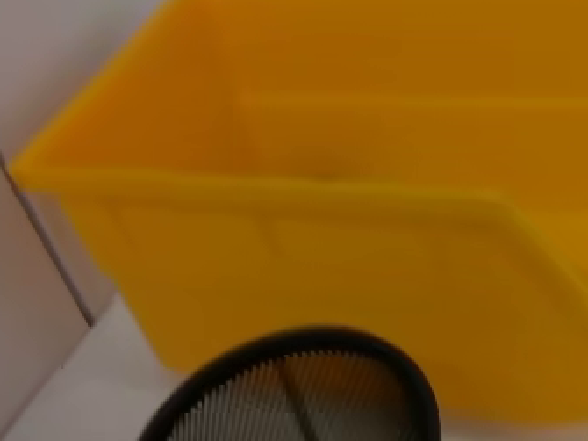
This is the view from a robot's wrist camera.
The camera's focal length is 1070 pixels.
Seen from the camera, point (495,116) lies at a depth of 0.422 metres.
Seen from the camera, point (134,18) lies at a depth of 0.492 metres.
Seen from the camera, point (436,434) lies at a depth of 0.259 metres.
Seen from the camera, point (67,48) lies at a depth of 0.462 metres.
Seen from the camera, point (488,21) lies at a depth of 0.396 metres.
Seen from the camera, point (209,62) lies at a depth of 0.447 metres.
